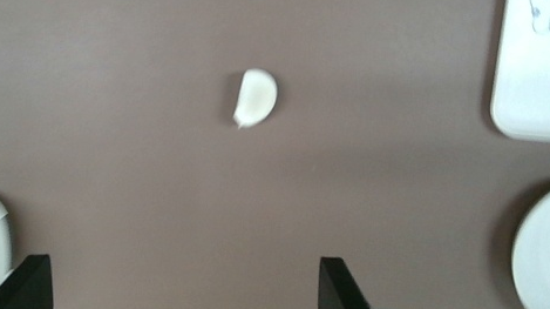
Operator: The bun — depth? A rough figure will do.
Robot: Around 21in
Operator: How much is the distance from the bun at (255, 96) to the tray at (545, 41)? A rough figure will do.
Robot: Around 14in
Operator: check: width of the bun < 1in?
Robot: No
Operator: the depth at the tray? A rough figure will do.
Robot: Around 21in
